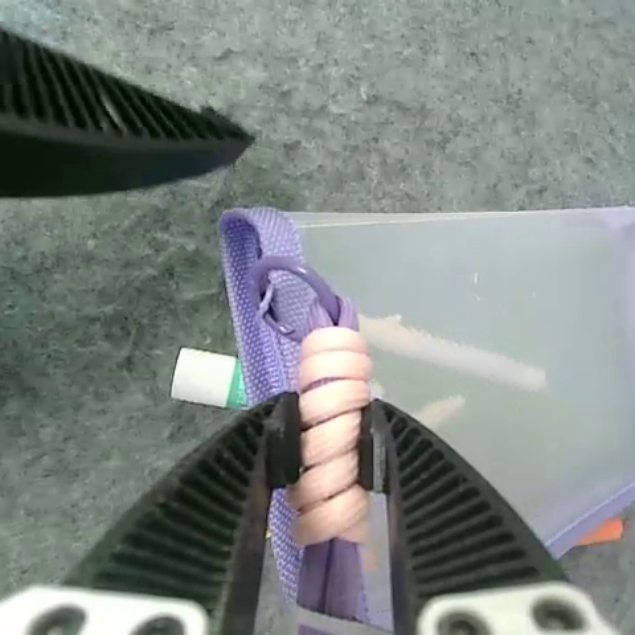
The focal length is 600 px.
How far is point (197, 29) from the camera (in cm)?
26.9
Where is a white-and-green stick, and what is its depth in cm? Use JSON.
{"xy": [208, 377], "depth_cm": 22.2}
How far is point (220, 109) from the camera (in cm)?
26.3
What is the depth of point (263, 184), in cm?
26.1
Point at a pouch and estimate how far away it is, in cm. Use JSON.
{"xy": [506, 331], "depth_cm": 26.2}
